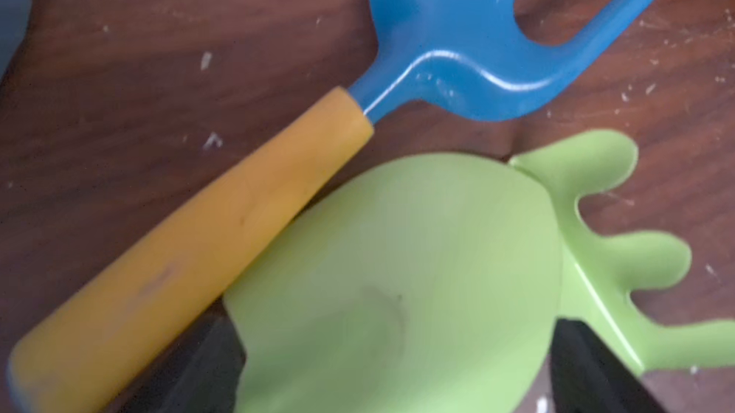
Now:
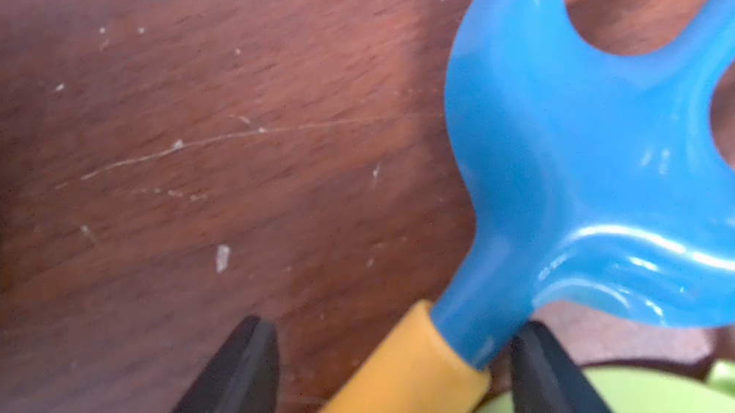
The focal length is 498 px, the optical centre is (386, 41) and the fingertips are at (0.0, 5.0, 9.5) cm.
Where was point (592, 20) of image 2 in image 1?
out of view
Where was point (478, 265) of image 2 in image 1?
[376, 67]
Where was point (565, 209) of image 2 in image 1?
[429, 39]
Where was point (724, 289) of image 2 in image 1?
[506, 96]
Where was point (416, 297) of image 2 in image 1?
[336, 85]
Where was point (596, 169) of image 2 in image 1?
[449, 20]
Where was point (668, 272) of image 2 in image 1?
[477, 83]
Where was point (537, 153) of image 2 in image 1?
[419, 7]
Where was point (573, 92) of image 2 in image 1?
out of view
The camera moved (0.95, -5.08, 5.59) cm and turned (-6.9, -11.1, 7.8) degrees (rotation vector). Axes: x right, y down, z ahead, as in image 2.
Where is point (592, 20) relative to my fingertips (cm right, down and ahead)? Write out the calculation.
Match in image 1: out of view, so can't triangulate
Estimated depth ≈ 10.7 cm
Right of the camera = (x − centre x) × depth ÷ focal length = (592 − 386) × 10.7 ÷ 498 = 4.4 cm
Down from the camera = (y − centre y) × depth ÷ focal length = (20 − 41) × 10.7 ÷ 498 = -0.5 cm
Offset = (right, down, depth) − fingertips = (4.4, -0.5, 10.7) − (0.0, 5.0, 9.5) = (4.4, -5.5, 1.2) cm
Between the fingers? no
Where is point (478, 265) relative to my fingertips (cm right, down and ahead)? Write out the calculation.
Match in image 1: (376, 67)
Lens distortion: small
With the camera's turn undone = (376, 67) rotated by (6.9, 11.1, -7.8) degrees = (473, 1)
Shift in y = 1 − 265 = -264 px
Pixels from centre = 1 − 41 = -40 px
Depth = (focal length × move down − pixels from centre × move ahead) ÷ shift = (498 × (-5.08) − (-40) × 5.59) ÷ (-264) = (-2529.84 − (-223.6)) ÷ (-264) = -2306.24 ÷ (-264) = 8.7 cm
Right of the camera ≈ 1.6 cm
Down from the camera ≈ 3.7 cm
Offset = (right, down, depth) − fingertips = (1.6, 3.7, 8.7) − (0.0, 5.0, 9.5) = (1.6, -1.3, -0.8) cm
Between the fingers? maybe
